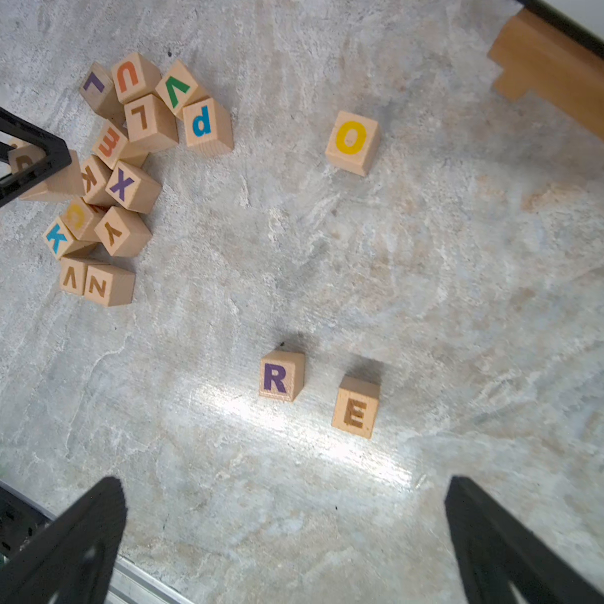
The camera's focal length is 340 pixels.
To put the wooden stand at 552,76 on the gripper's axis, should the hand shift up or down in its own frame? You'd move up.
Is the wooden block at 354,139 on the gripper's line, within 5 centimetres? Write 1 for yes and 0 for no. 0
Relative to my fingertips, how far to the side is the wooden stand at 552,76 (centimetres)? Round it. 13 centimetres right, more or less.
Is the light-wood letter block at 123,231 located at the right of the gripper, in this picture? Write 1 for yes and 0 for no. 0
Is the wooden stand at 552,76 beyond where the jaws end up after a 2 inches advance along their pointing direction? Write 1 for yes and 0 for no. 1
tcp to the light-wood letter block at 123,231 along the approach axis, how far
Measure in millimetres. The light-wood letter block at 123,231 is 230 millimetres ahead.
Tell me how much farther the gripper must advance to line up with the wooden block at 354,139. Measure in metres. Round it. Around 0.19 metres to go.
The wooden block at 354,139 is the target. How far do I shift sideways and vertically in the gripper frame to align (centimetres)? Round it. Shift 4 centimetres right and 8 centimetres up.
